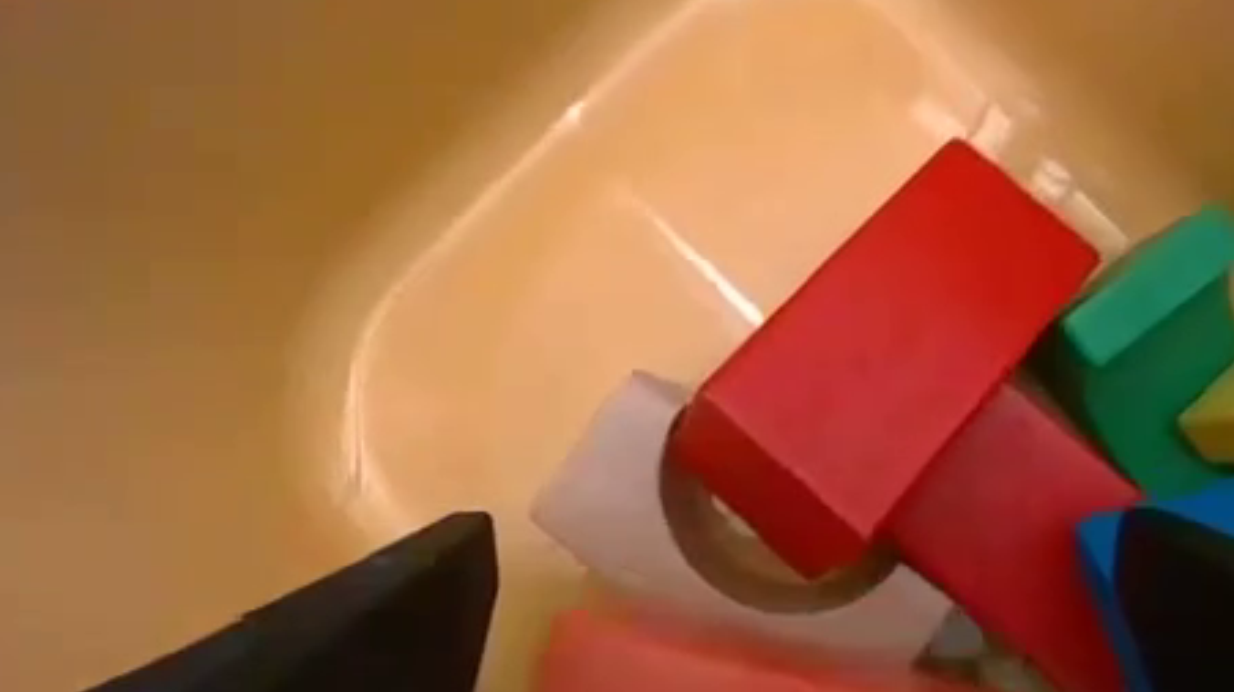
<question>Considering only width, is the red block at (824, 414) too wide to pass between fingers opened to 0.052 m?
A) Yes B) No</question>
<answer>B</answer>
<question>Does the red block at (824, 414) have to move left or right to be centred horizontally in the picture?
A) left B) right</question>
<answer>A</answer>
